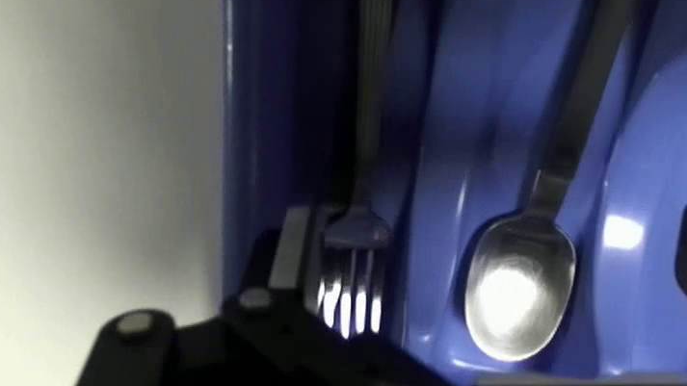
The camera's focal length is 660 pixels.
Operator: Give me the range from the camera to the silver fork near x=371, y=88. (Unit: cm) A rough figure will do. Tell me briefly.
Robot: Maybe 23 centimeters.
Operator: Could you estimate how far the silver spoon near x=574, y=115 is from the camera (cm)? A rough figure will do. Tell me briefly.
Robot: Somewhere near 23 centimeters.
Operator: What's the camera depth reading for pixel x=415, y=319 (cm)? A rough figure will do. Tell me briefly.
Robot: It's 26 centimeters away.
Operator: Compare pixel x=402, y=117 with pixel x=284, y=316: which one is closer to the camera? Tell me briefly.
Robot: Pixel x=284, y=316 is nearer the lens.
Operator: What's the range from the camera to pixel x=59, y=66 (cm)? A rough figure will do. Tell me briefly.
Robot: About 26 centimeters.
Operator: What's the depth of pixel x=370, y=220 in this frame (cm)? A rough figure will do. Tell me briefly.
Robot: I'd say 26 centimeters.
Operator: How far off is pixel x=558, y=62 from whoever took this picture (cm)? A rough figure will do. Tell me briefly.
Robot: That's 23 centimeters.
